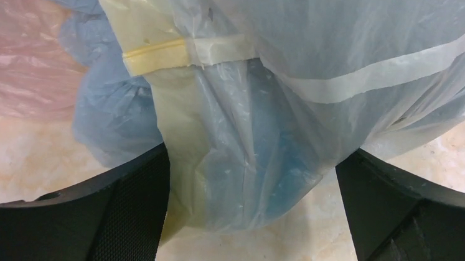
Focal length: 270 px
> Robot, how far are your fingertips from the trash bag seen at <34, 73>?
About 16.6 cm.
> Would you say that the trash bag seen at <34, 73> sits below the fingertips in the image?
No.
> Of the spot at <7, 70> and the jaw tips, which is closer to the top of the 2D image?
The spot at <7, 70>.
